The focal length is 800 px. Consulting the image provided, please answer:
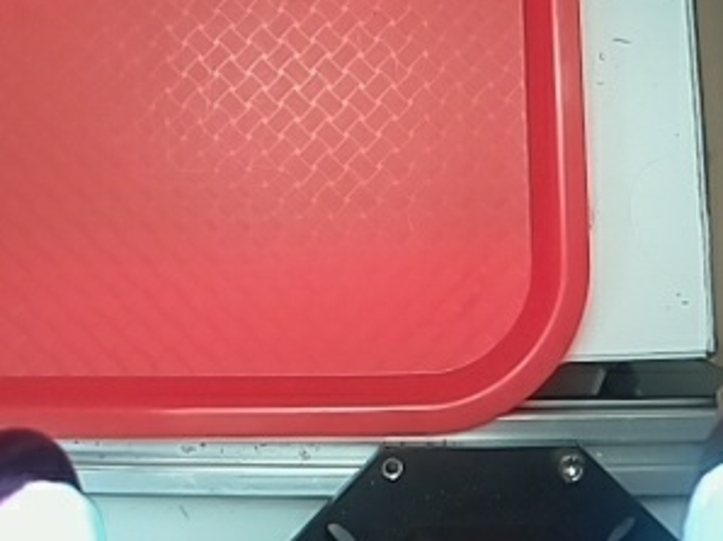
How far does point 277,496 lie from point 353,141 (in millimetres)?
137

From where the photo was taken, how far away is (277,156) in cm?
30.1

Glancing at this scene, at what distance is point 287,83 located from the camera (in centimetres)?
30.0

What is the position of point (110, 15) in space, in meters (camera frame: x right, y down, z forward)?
(-0.097, -0.098, 0.301)

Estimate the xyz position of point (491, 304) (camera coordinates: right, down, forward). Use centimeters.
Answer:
(4.8, 1.3, 30.1)

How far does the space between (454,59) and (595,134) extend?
0.06m

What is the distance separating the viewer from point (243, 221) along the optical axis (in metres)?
0.30

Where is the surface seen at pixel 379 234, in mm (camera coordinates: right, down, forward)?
(7, -13, 301)

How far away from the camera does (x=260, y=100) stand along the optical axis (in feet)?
0.99

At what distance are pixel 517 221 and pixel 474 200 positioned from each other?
0.02 metres

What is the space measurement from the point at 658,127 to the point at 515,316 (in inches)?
3.54

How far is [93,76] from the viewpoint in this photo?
0.30m

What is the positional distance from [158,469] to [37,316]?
0.07m

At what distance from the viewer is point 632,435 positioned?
11.98 inches

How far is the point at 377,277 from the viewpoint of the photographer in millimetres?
301

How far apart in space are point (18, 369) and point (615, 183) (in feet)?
0.77

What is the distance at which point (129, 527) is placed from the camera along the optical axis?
315mm

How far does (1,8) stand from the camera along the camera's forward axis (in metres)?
0.30
